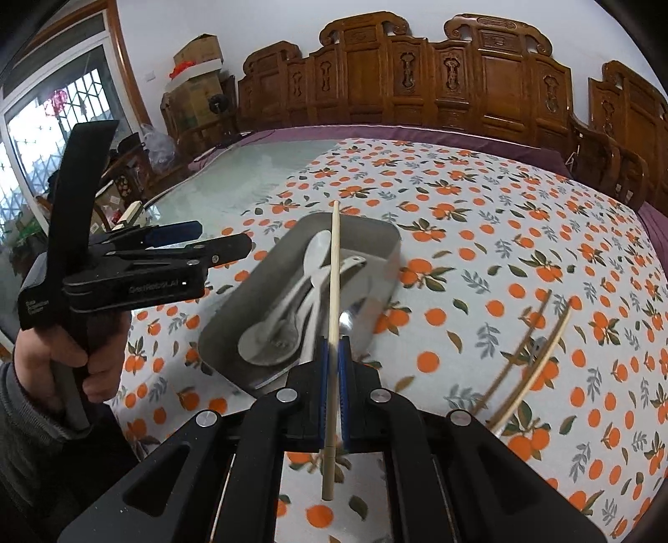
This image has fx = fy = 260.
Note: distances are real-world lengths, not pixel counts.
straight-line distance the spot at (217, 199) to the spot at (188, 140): 1379 mm
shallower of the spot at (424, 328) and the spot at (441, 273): the spot at (424, 328)
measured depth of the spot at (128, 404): 216 mm
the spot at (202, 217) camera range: 504 mm
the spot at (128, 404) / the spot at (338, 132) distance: 1277 mm
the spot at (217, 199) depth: 554 mm
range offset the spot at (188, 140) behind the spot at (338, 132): 302 mm
